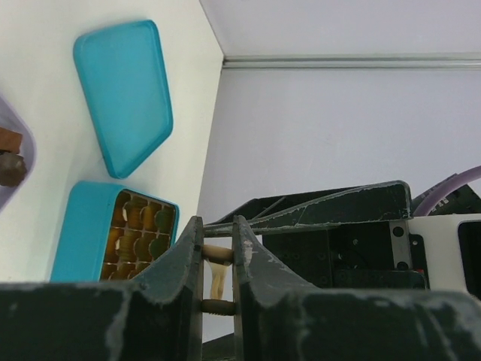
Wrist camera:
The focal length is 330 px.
- Looking at this photo, which direction (right or left) should the gripper shift to line up with the teal lid?
= left
- Moving the gripper 41cm ahead, are its fingertips left short of the teal lid? Yes or no?
= no
